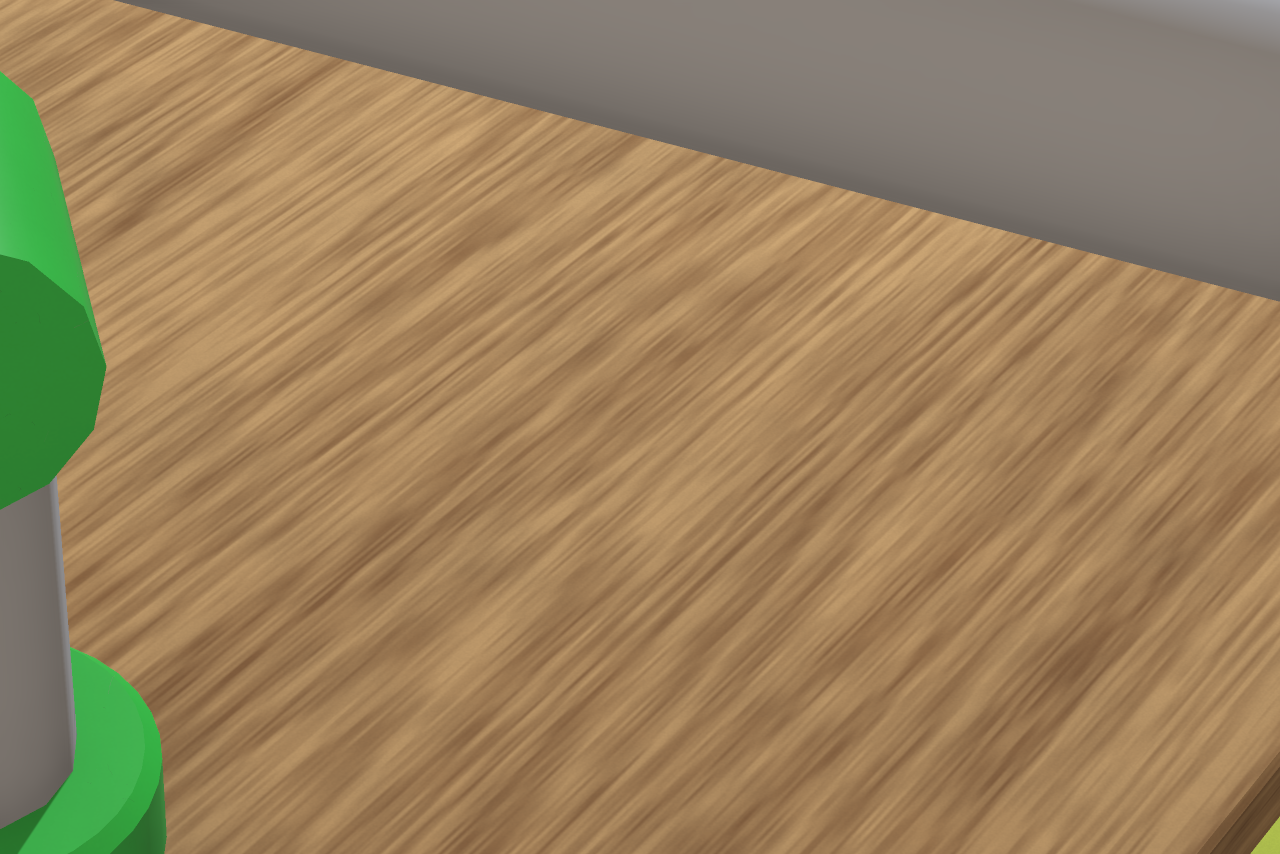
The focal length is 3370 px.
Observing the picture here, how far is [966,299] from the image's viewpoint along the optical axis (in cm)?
104.8

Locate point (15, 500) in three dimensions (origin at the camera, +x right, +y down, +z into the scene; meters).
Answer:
(-0.135, 0.016, 0.725)

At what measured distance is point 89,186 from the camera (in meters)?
1.074

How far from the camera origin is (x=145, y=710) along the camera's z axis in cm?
83.8

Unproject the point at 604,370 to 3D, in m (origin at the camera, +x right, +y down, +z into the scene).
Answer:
(-0.011, -0.017, 1.010)

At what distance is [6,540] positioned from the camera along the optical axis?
75.2 centimetres

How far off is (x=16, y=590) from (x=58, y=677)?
38 millimetres

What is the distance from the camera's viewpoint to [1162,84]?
589 millimetres

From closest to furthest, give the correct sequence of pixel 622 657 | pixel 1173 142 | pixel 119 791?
1. pixel 1173 142
2. pixel 119 791
3. pixel 622 657

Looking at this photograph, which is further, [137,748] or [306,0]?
[137,748]

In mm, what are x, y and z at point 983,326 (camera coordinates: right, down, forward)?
(106, -31, 1037)

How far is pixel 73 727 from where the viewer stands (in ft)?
2.683

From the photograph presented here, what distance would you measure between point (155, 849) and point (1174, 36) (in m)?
0.362

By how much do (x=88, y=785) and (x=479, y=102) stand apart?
1.232 feet

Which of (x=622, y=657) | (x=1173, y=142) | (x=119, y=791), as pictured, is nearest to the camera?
(x=1173, y=142)

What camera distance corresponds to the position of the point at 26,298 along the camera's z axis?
0.694 meters

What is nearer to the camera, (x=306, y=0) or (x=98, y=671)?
(x=306, y=0)

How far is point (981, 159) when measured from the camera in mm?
598

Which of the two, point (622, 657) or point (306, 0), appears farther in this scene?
point (622, 657)

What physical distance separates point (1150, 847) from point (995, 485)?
14.8cm

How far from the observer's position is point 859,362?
3.345ft

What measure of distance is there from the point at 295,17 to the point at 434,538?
13.75 inches

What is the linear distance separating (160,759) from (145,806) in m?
0.017
